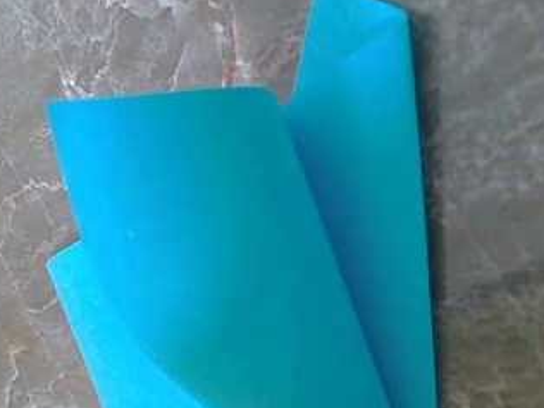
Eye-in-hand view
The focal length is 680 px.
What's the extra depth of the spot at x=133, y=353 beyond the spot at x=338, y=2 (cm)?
The spot at x=133, y=353 is 3.6 cm farther back.
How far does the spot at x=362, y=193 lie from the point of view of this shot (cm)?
Looks like 6.9 cm.
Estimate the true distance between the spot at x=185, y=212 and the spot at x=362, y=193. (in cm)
About 1.8 cm apart.
